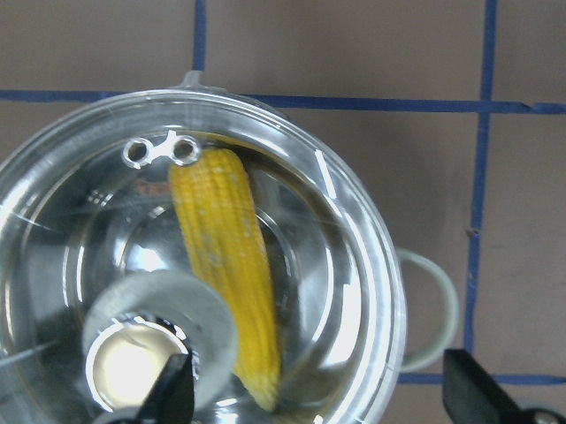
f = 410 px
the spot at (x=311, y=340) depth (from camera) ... 30.7 centimetres.
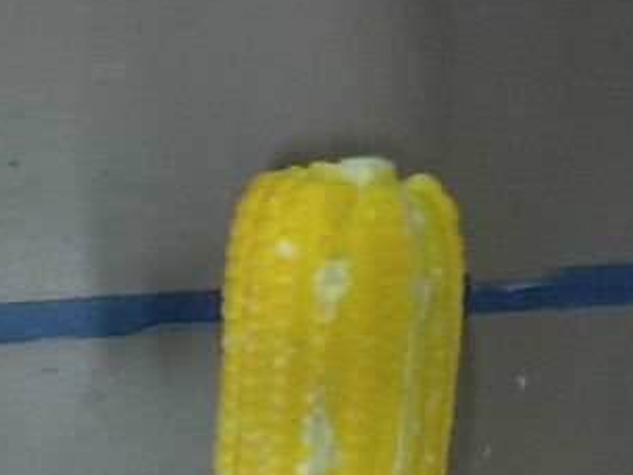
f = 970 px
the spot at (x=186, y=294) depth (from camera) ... 23.5 centimetres.
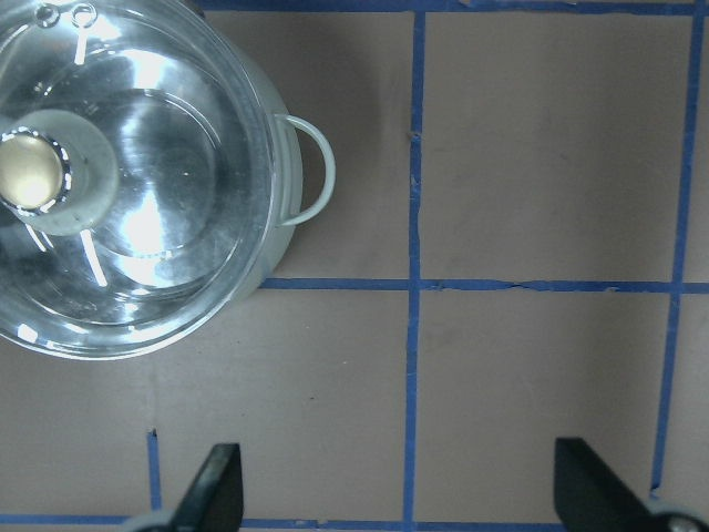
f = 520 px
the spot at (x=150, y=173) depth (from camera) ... 38.7 centimetres.
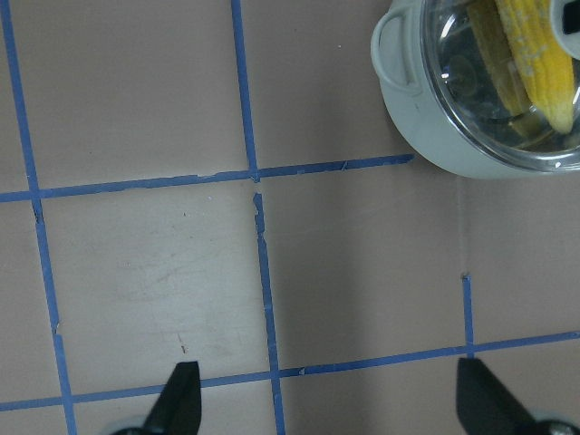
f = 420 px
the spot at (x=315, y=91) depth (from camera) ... 46.4 centimetres.
